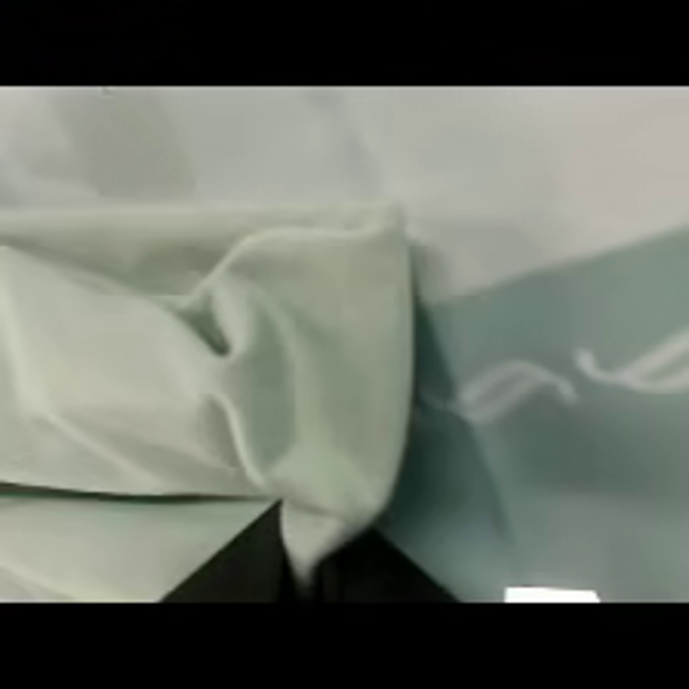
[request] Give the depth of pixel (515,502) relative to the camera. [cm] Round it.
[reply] 14 cm.
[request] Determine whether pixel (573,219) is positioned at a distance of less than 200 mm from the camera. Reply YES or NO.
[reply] YES.
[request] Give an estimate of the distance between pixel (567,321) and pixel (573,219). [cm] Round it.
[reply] 2 cm.
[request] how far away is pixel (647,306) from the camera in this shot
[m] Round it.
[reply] 0.11 m.
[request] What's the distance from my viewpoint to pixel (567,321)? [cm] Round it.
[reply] 12 cm.
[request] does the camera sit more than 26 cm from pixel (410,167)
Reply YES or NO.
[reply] NO.
